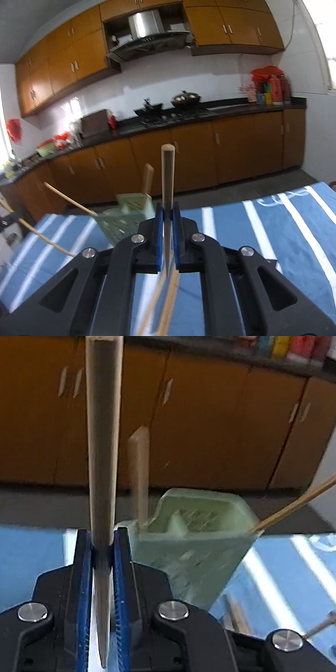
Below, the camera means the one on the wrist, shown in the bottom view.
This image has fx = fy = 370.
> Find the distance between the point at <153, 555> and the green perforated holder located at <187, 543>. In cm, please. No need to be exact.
3 centimeters
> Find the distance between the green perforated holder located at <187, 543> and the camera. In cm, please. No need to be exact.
32 centimeters
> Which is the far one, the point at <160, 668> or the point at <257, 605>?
the point at <257, 605>
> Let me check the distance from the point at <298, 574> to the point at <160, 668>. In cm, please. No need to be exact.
53 centimeters
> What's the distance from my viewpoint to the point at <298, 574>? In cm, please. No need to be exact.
55 centimeters
